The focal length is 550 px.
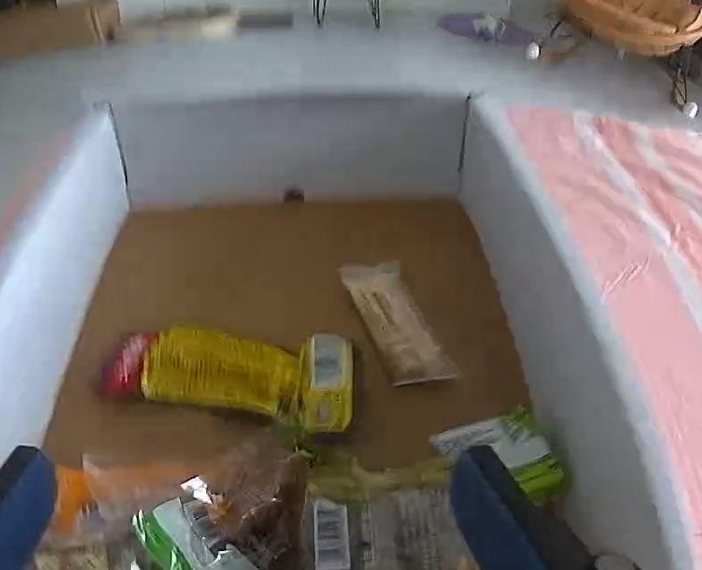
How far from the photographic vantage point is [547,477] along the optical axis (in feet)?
0.855

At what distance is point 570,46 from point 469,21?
55.2 cm

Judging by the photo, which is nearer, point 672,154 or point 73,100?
point 672,154

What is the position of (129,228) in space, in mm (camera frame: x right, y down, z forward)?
(-180, -48, 425)

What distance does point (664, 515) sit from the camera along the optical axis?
0.586 feet

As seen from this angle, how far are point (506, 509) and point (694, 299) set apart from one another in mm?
407

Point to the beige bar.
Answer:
[400, 323]

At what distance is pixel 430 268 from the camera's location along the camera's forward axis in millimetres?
410

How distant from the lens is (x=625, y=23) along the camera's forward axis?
5.448 feet

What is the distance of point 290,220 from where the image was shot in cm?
44.3

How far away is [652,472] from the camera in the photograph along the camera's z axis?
19.3 cm

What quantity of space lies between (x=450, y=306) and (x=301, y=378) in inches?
4.87

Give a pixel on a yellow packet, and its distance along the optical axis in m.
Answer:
[234,377], 0.318 m

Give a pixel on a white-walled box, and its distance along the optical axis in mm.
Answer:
(512, 189), 359 mm

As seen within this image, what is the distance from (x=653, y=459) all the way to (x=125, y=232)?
39.8 cm

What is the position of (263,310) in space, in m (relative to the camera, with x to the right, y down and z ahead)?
(-0.059, 0.017, 0.371)

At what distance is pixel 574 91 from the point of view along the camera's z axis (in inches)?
77.63

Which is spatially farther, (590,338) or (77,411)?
(77,411)

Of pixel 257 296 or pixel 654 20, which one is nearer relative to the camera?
pixel 257 296

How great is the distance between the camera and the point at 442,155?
1.524 ft
